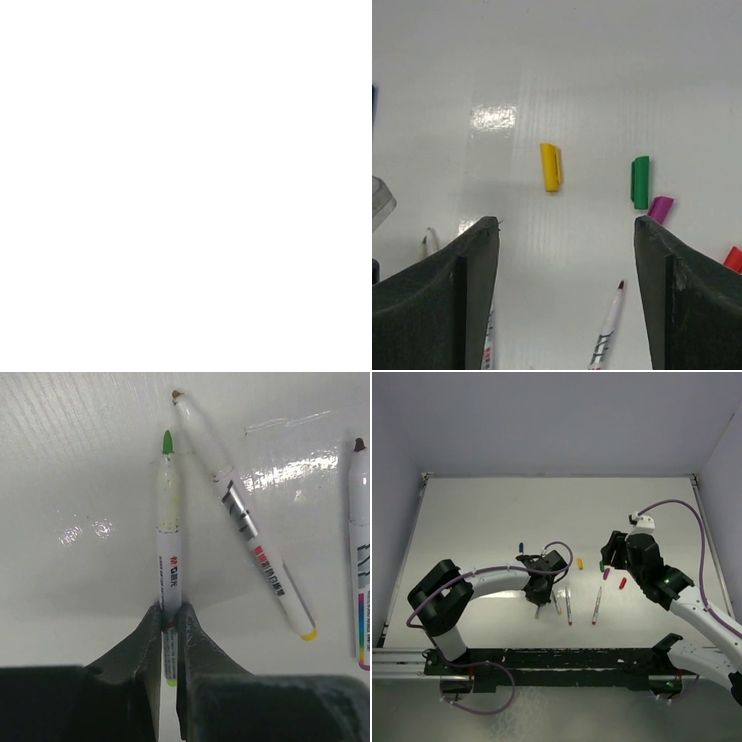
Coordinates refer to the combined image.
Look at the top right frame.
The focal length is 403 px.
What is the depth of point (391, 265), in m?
0.381
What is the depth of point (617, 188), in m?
0.327
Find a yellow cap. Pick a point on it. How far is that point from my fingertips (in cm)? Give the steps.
Where the fingertips would meet: at (565, 224), depth ≈ 15.0 cm
Yellow cap: at (550, 167), depth ≈ 33.9 cm
Forward = object depth − fingertip depth = 33.9 − 15.0 = 18.9 cm
Right of the fingertips ≈ -1.4 cm
Down from the fingertips ≈ -2.9 cm
Total distance = √(forward² + right² + down²) = √(18.9² + (-1.4)² + (-2.9)²) = 19.2 cm
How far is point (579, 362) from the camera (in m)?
0.316
